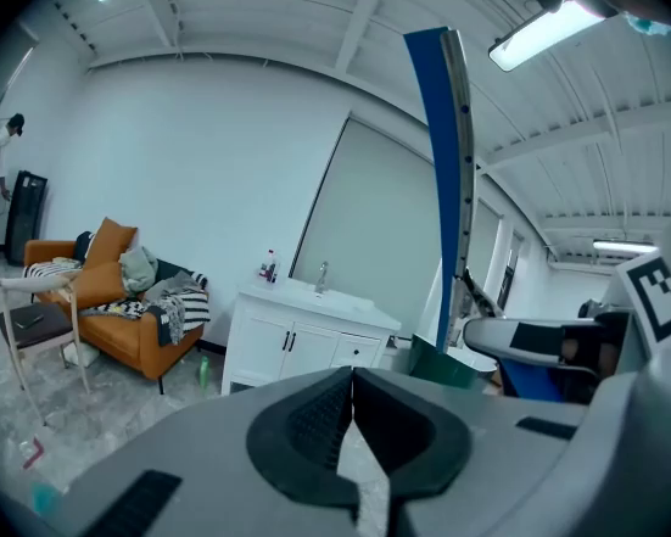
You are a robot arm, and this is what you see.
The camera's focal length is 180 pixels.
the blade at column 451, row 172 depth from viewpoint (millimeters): 85
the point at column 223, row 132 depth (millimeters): 1277
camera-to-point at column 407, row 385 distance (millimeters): 74
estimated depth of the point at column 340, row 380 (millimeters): 86
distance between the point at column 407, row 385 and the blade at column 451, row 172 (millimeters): 114
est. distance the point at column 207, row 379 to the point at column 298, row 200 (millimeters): 1551
